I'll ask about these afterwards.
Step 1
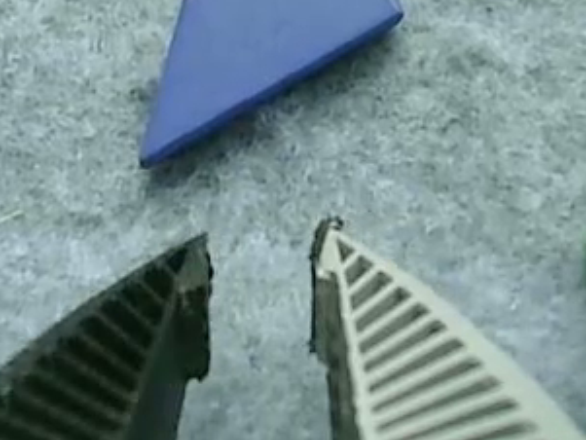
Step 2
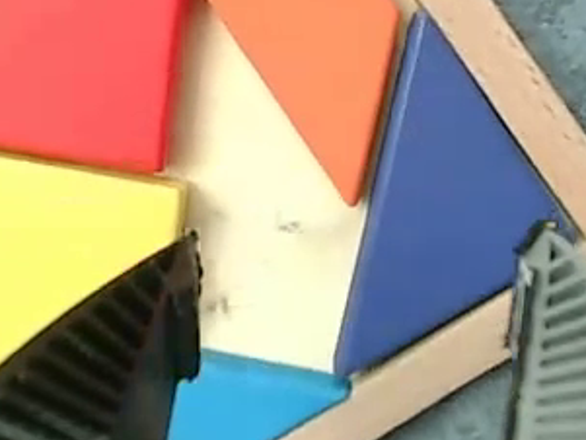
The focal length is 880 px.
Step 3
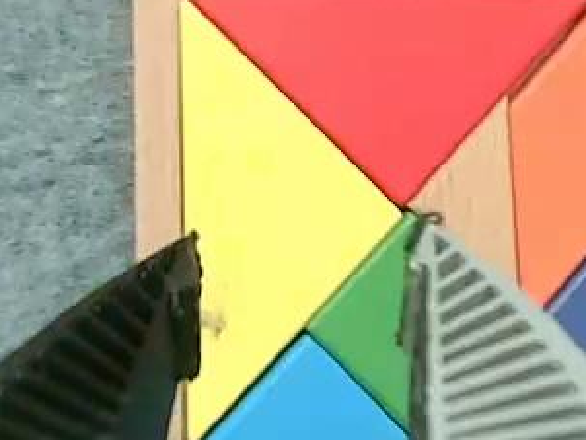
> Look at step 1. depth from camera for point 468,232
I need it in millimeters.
140
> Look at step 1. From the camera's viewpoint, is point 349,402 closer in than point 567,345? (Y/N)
Y.
